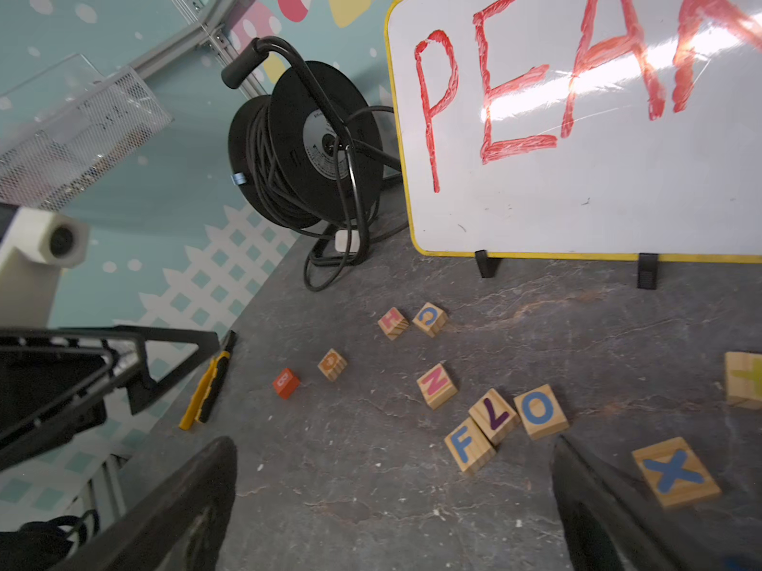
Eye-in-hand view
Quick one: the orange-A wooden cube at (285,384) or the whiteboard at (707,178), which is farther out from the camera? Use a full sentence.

Out of the whiteboard at (707,178) and the orange-A wooden cube at (285,384), the one further from the camera is the orange-A wooden cube.

